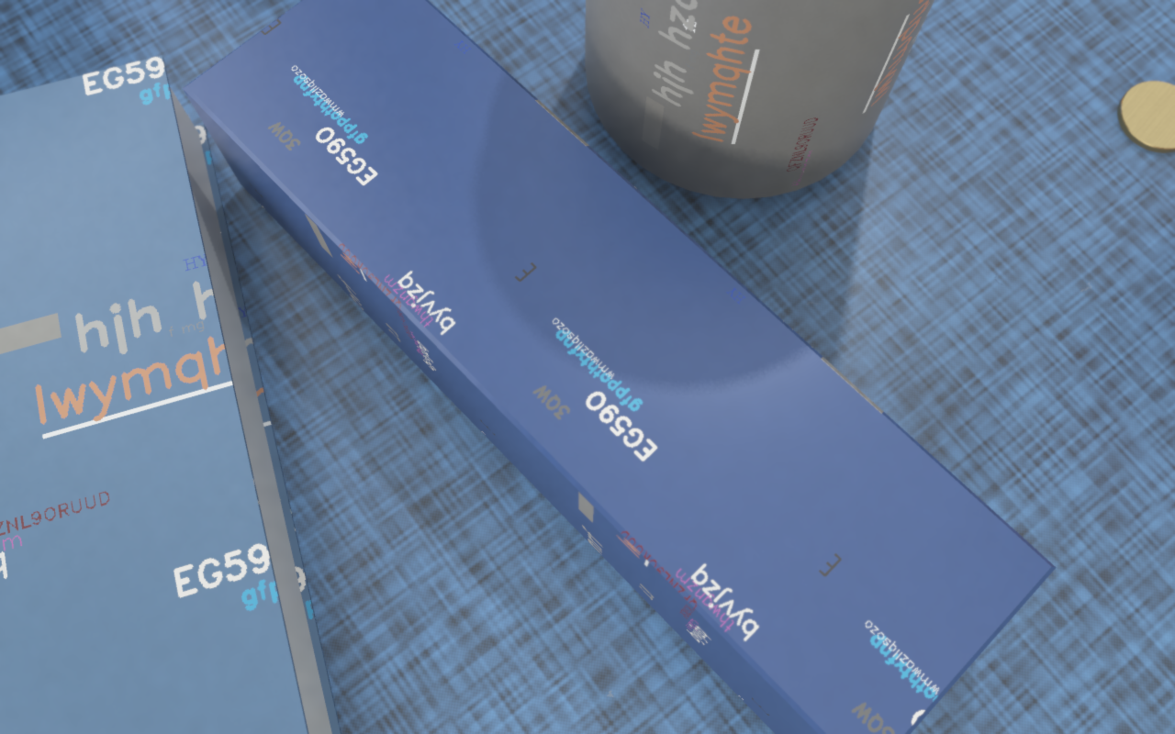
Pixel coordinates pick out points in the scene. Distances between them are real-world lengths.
* **point-to-point distance the point at (314, 660)–the point at (616, 327):** 0.09 m
* **the point at (130, 724) range from camera:** 0.18 m
* **the point at (414, 263) distance from viewpoint:** 0.19 m
* **depth at the point at (363, 310):** 0.23 m
* **farther one between the point at (314, 660) and the point at (730, 583):** the point at (314, 660)
* **the point at (909, 628) z-depth:** 0.17 m
* **depth to the point at (616, 327):** 0.19 m
* **distance the point at (909, 628) to the point at (730, 583):** 0.03 m
